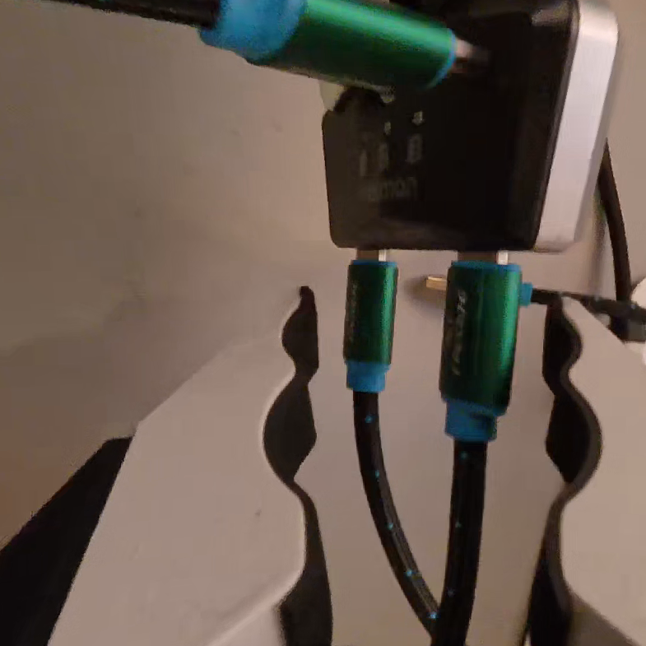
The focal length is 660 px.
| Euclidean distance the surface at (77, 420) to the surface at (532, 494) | 18.8 cm |
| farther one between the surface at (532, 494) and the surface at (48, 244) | The surface at (532, 494) |
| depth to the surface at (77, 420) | 23.2 cm |
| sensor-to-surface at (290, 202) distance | 26.2 cm |
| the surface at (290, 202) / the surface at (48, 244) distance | 8.3 cm |
